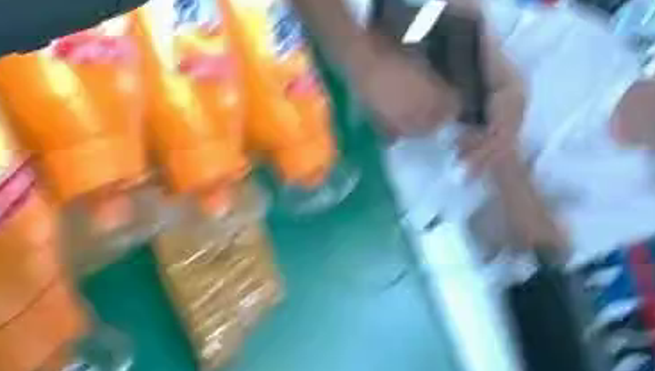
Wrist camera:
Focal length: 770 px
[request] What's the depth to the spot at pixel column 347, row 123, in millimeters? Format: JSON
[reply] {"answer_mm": 739}
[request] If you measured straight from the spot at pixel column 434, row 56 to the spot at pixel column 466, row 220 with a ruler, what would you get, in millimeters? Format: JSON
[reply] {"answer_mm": 211}
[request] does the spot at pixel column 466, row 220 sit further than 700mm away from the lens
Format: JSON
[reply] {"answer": true}
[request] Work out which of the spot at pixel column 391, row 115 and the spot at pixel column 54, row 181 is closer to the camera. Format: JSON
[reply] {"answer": "spot at pixel column 54, row 181"}
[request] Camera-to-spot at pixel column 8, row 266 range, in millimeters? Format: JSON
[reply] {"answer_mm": 296}
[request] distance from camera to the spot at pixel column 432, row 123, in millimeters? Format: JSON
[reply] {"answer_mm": 791}
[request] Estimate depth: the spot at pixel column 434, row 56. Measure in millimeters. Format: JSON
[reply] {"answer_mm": 829}
